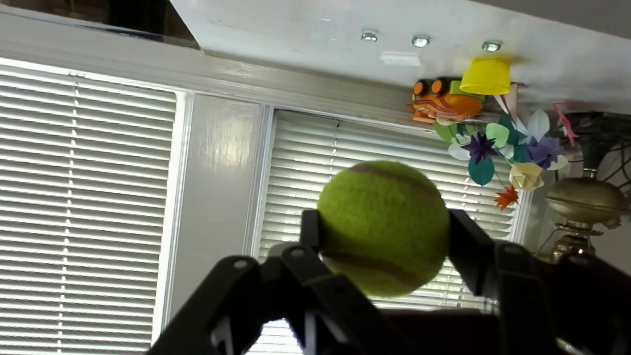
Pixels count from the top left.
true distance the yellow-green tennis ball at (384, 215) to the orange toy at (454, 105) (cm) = 50
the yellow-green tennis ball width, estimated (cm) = 5
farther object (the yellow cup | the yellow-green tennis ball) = yellow cup
